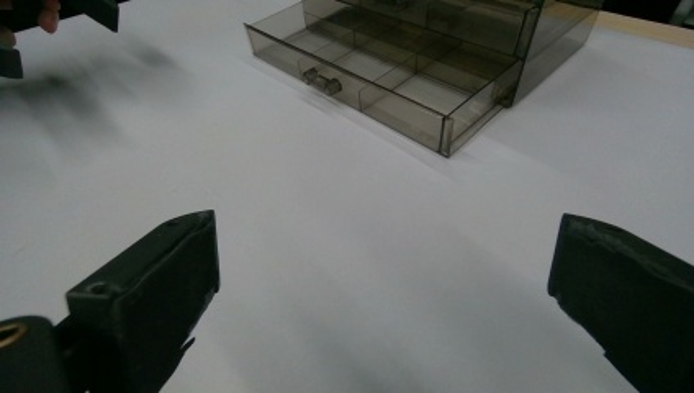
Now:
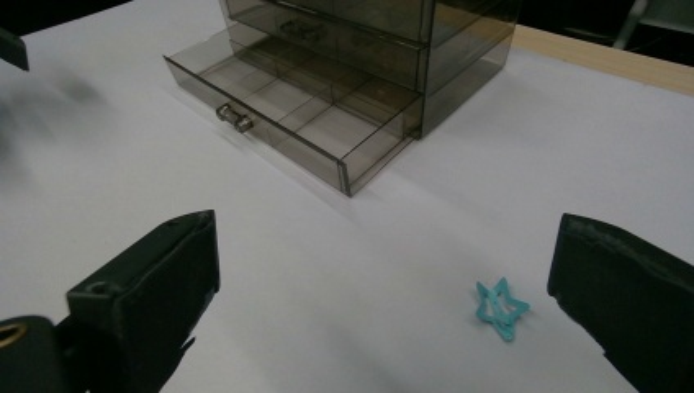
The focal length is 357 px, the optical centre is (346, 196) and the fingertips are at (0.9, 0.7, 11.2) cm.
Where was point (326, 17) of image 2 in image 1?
out of view
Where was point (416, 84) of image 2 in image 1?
[516, 47]
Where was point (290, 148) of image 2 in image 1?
[380, 111]
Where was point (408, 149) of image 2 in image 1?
[498, 117]
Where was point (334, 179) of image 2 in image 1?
[431, 140]
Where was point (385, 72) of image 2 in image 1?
[479, 38]
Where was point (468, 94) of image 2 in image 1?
[553, 67]
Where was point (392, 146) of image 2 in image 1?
[484, 112]
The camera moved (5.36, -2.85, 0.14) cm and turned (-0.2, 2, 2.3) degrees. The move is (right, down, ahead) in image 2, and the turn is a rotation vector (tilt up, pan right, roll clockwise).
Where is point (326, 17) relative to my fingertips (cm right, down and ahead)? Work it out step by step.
In image 1: out of view, so can't triangulate
Depth by eye ≈ 25.4 cm
Right of the camera = (x - centre x) × depth / focal length = (326 - 346) × 25.4 / 357 = -1.4 cm
Down from the camera = (y - centre y) × depth / focal length = (17 - 196) × 25.4 / 357 = -12.7 cm
Offset = (right, down, depth) - fingertips = (-1.4, -12.7, 25.4) - (0.9, 0.7, 11.2) = (-2.3, -13.4, 14.2) cm
Between the fingers? no
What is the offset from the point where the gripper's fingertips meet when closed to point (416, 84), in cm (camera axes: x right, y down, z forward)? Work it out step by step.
In image 1: (516, 47)
Lens distortion: small
With the camera's turn undone = (516, 47) rotated by (0.2, -2, -2.3) degrees = (495, 41)
Shift in x = 495 - 416 = 79 px
Pixels from centre = 495 - 346 = 149 px
Depth = (focal length × move right - pixels from centre × move ahead) / shift = (357 × 5.36 - 149 × 0.14) / 79 = (1913.52 - 20.86) / 79 = 1892.66 / 79 = 24.0 cm
Right of the camera = (x - centre x) × depth / focal length = (416 - 346) × 24.0 / 357 = 4.7 cm
Down from the camera = (y - centre y) × depth / focal length = (84 - 196) × 24.0 / 357 = -7.5 cm
Offset = (right, down, depth) - fingertips = (4.7, -7.5, 24.0) - (0.9, 0.7, 11.2) = (3.8, -8.2, 12.8) cm
Between the fingers? no
